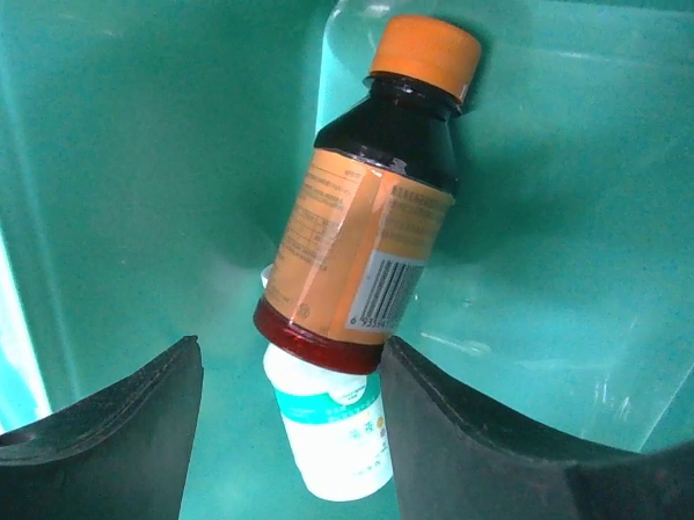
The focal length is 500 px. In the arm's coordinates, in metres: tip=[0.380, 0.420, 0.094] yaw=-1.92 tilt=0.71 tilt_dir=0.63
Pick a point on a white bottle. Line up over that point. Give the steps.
White bottle: at (330, 405)
Spot straight below the gripper: (290, 346)
Gap right in the picture ≈ -0.001 m
Gap up in the picture ≈ -0.044 m
Picture right, in the arm's axes = (cos(yaw), sin(yaw)) = (cos(-1.92), sin(-1.92)) = (-0.342, -0.940)
Picture up, in the arm's axes = (-sin(yaw), cos(yaw)) = (0.940, -0.342)
Move = gap right × picture right + gap up × picture up = -0.001 × (-0.342, -0.940) + (-0.044) × (0.940, -0.342) = (-0.041, 0.016) m
New position = tip + move = (0.380, 0.420) + (-0.041, 0.016) = (0.339, 0.436) m
Length of the move = √((-0.041)² + 0.016²) = 0.044 m
Lined up to begin with (within 0.02 m)? 0.044 ≥ 0.02, so no
